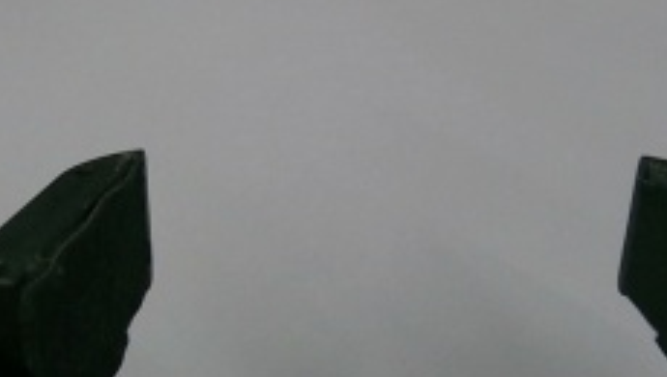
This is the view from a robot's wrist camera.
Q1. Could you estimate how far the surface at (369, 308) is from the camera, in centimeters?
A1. 20.2 centimeters.

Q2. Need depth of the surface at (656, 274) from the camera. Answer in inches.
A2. 3.6 inches.

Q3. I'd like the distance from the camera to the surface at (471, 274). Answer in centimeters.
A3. 20.9 centimeters.

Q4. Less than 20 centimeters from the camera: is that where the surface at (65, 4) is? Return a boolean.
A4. False

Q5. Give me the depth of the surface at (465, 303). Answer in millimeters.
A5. 202 millimeters.

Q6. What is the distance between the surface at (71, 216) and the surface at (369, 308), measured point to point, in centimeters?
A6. 13.8 centimeters.

